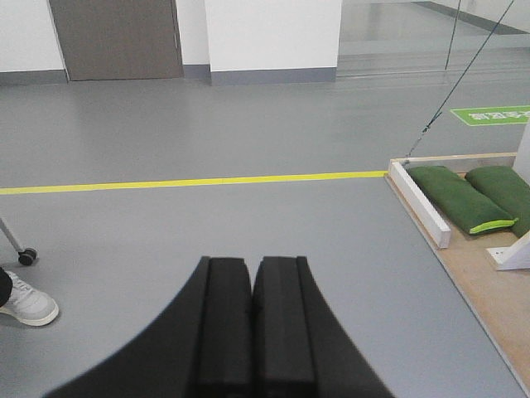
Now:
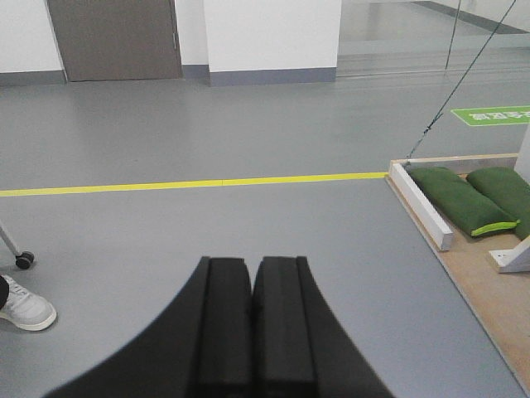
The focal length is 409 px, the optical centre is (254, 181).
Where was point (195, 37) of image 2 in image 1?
[195, 37]
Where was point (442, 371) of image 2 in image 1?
[440, 366]
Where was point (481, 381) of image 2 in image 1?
[478, 376]
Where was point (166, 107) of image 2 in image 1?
[167, 106]
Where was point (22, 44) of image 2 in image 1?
[24, 43]
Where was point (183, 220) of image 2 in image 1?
[184, 218]
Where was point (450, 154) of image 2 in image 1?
[450, 153]
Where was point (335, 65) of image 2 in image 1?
[336, 64]
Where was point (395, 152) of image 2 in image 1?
[394, 151]
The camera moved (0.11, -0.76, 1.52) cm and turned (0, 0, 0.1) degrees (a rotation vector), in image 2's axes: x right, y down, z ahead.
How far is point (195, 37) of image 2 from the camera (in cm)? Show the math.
Same point in image 1: (195, 37)
Lens distortion: small
Corrected for the turn = (195, 37) rotated by (0, 0, -0.1) degrees = (195, 37)
Disparity in x = 195 - 195 = 0 px, too small to triangulate
Depth ≈ 313.5 cm
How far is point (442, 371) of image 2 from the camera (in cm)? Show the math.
Same point in image 1: (440, 366)
Lens distortion: small
Corrected for the turn = (440, 366) rotated by (0, 0, -0.1) degrees = (440, 366)
Disparity in y = 366 - 371 = -5 px, too small to triangulate
Depth ≈ 104.8 cm
